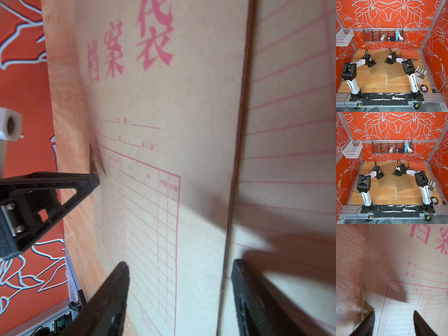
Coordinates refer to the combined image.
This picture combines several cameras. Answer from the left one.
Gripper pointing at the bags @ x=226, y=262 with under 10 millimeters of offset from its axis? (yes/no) No
